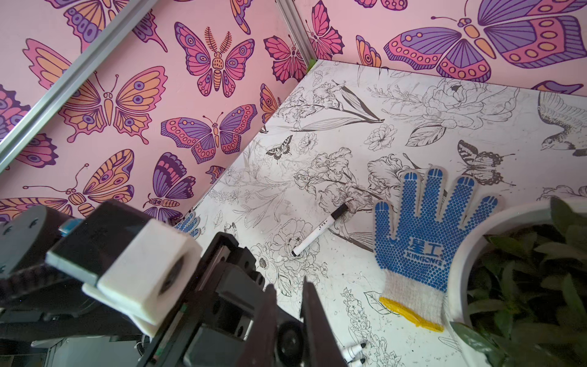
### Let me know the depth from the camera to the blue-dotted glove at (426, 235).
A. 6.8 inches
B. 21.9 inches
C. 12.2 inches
C. 12.2 inches

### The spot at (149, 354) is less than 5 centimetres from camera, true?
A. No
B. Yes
A. No

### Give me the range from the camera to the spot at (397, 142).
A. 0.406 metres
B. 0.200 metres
A. 0.406 metres

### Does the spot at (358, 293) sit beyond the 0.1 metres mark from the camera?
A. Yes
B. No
A. Yes

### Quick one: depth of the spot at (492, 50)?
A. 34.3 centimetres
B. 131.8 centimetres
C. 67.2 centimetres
A. 34.3 centimetres

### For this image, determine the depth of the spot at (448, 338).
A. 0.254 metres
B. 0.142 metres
A. 0.254 metres

